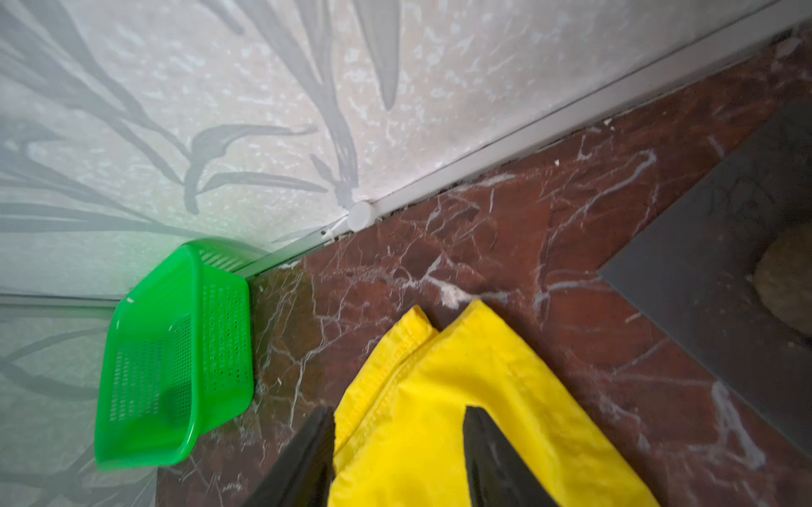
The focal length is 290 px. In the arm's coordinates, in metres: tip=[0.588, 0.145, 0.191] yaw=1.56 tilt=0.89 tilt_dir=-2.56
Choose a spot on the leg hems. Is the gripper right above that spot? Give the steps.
Leg hems: at (421, 333)
Going straight down, the gripper lands at: (518, 366)
Error right in the image ≈ -0.086 m
Error up in the image ≈ 0.022 m
Image right, in the arm's axes = (cos(yaw), sin(yaw)) = (cos(1.56), sin(1.56)) = (0.011, 1.000)
Image up, in the arm's axes = (-sin(yaw), cos(yaw)) = (-1.000, 0.011)
Move = error right × image right + error up × image up = -0.086 × (0.011, 1.000) + 0.022 × (-1.000, 0.011) = (-0.023, -0.086) m
Target = tip + move = (0.588, 0.145) + (-0.023, -0.086) = (0.565, 0.059) m
Length of the move = √((-0.023)² + (-0.086)²) = 0.089 m
Lined up (within 0.02 m)? 0.089 ≥ 0.02, so no
